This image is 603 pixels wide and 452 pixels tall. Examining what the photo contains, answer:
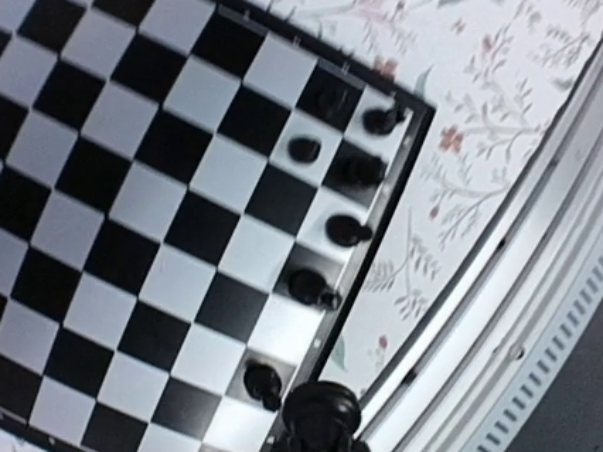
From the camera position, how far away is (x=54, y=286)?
0.228 metres

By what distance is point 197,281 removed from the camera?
24.6 centimetres

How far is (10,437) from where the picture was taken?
0.776 feet

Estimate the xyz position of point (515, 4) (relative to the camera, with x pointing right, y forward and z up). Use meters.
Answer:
(0.160, 0.311, 0.165)

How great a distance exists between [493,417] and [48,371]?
0.294 meters

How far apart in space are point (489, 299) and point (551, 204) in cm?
8.7

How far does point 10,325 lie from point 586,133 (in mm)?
414

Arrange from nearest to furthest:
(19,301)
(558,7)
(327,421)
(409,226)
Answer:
1. (327,421)
2. (19,301)
3. (409,226)
4. (558,7)

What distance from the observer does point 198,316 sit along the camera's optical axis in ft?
0.810

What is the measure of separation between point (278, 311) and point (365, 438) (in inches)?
4.44

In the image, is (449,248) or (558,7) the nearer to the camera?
(449,248)

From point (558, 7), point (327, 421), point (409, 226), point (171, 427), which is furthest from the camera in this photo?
point (558, 7)

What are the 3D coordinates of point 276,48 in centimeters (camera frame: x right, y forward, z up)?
(-1.4, 25.3, 9.7)

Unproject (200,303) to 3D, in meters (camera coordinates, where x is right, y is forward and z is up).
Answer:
(-0.053, 0.247, -0.041)

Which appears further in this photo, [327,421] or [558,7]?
[558,7]

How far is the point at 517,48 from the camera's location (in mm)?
312

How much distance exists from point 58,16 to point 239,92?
0.364 feet

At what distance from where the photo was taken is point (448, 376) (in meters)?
0.304

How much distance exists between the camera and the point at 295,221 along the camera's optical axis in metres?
0.258

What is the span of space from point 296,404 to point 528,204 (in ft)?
0.911

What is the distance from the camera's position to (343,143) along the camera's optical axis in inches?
10.38

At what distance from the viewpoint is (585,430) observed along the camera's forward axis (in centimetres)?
34.1
